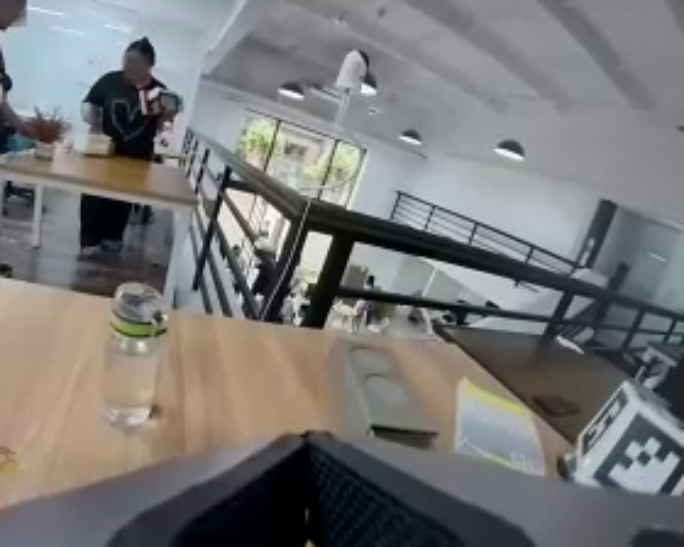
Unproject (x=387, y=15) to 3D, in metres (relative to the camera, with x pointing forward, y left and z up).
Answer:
(4.110, -0.650, 3.268)

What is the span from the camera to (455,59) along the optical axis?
4.73 metres

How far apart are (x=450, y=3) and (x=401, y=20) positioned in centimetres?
81.3

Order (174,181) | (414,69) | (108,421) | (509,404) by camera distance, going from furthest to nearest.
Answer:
(414,69)
(174,181)
(509,404)
(108,421)

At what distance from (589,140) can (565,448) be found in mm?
5736

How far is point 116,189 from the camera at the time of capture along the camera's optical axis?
143.3 centimetres

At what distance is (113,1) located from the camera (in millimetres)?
3455

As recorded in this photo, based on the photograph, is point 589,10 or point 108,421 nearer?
point 108,421

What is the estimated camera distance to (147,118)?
2073 millimetres

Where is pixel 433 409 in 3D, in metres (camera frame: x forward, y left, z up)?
(0.718, -0.185, -0.270)

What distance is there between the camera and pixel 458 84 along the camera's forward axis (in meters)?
5.38

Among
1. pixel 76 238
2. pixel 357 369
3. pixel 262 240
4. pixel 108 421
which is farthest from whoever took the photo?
pixel 76 238

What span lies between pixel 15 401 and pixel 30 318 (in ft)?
0.66

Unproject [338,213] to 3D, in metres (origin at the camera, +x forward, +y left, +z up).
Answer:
(1.011, 0.008, 0.165)

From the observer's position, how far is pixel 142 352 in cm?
37.5

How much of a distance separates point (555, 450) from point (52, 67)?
5.55 metres

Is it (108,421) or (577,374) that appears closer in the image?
(108,421)

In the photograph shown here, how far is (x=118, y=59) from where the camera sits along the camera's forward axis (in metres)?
3.75

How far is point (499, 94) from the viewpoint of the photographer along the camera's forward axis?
5.33 metres

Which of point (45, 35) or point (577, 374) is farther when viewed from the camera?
point (45, 35)

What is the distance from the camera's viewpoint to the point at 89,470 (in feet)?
1.06

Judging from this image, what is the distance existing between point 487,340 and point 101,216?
251.2 centimetres

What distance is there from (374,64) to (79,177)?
5478 millimetres
